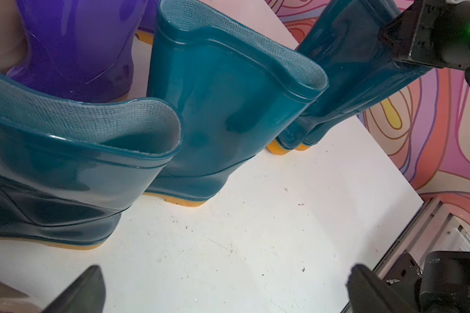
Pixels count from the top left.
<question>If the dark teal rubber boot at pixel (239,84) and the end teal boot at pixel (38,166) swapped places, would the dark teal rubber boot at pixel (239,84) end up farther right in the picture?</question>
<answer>no</answer>
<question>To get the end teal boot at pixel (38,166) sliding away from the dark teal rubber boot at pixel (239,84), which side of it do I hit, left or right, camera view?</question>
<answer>right</answer>
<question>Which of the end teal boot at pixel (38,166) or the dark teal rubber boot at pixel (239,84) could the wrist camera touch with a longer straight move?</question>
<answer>the dark teal rubber boot</answer>
